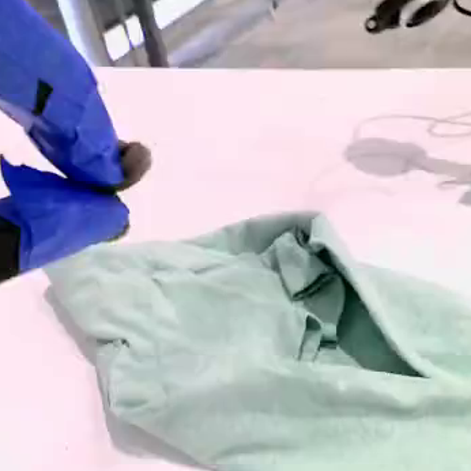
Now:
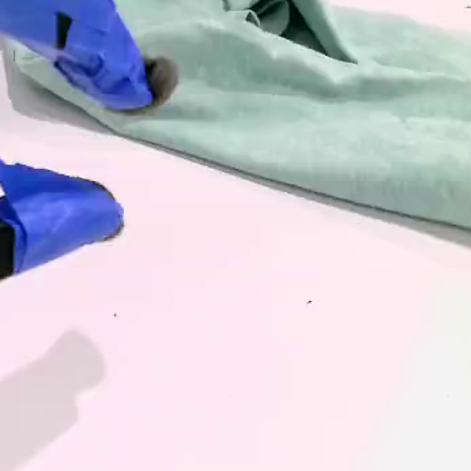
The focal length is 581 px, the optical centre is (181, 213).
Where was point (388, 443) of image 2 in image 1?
out of view
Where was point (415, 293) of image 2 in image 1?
out of view
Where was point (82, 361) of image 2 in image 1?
out of view
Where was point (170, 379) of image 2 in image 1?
out of view
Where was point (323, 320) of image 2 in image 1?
out of view
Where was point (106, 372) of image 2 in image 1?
out of view
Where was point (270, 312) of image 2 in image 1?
out of view
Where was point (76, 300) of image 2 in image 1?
out of view
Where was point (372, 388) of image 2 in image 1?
out of view
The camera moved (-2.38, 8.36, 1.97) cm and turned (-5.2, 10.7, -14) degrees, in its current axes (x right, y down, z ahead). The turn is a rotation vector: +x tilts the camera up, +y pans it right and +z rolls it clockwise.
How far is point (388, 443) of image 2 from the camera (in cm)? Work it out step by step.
In image 1: out of view, so can't triangulate
Depth by eye ~ 13.7 cm
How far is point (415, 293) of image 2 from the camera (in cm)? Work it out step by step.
In image 1: out of view, so can't triangulate
Depth by eye ~ 17.5 cm
